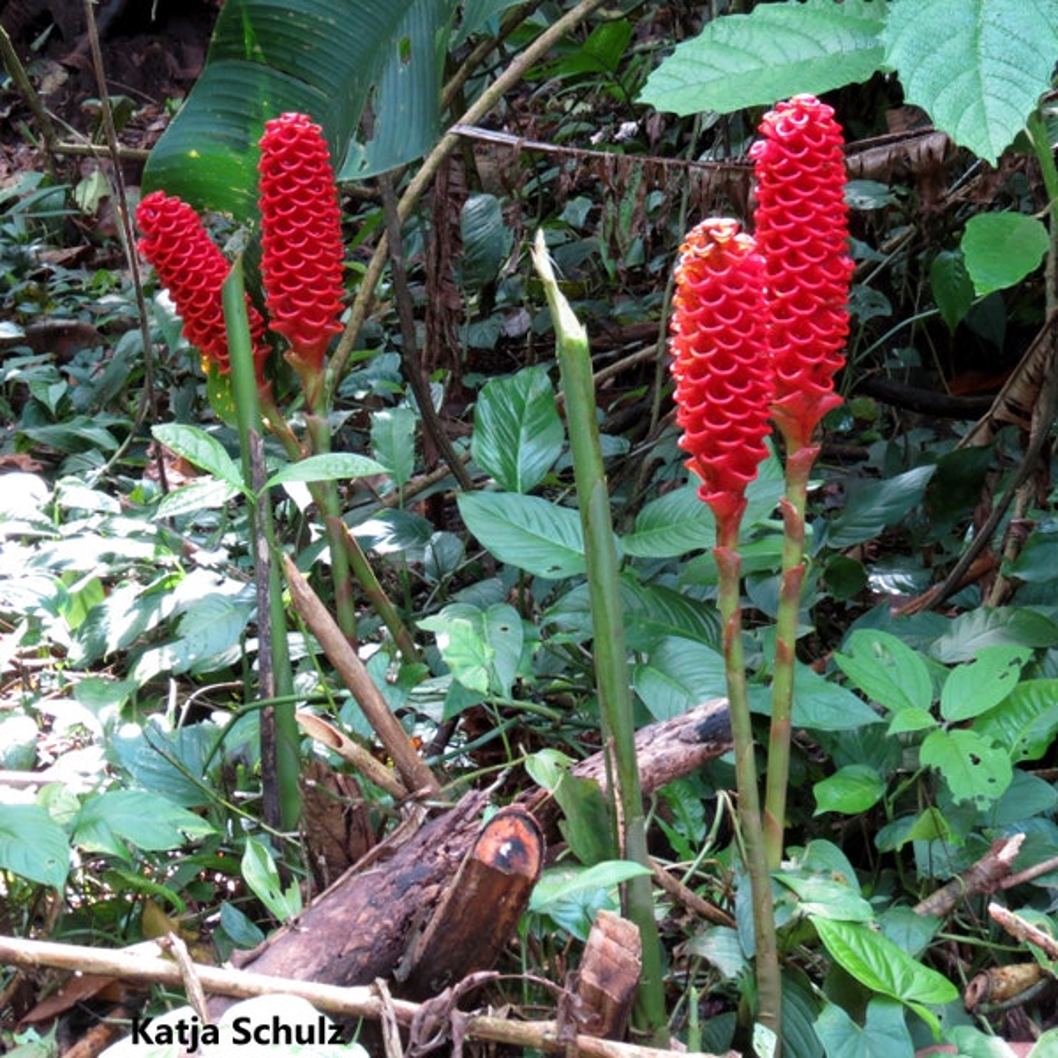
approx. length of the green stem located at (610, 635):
2 feet
